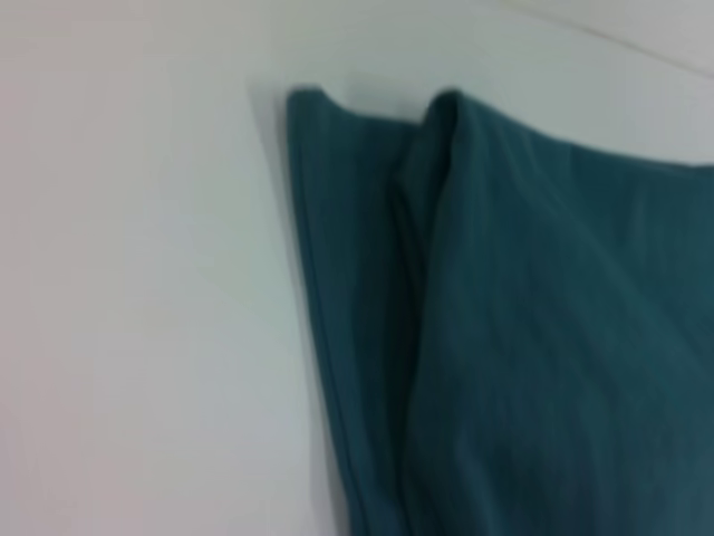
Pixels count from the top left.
Q1. What's the distance to the surface at (647, 518) from the camera position in metres?
A1. 0.239 m

Q2. Which one's further back, the surface at (306, 68) or the surface at (85, 258)?
A2. The surface at (306, 68)

Q3. Guess how far the surface at (252, 238) is from the lens. (in metres)
A3. 0.249 m

Q4. I want to know how far the surface at (401, 49) is from the camera. (in metres)
A4. 0.328 m

Q5. i need the depth for the surface at (52, 207)
(in metres)
A5. 0.220 m

Q6. If I'm looking through this camera, how far away is the surface at (626, 477) in metres?
A6. 0.238 m

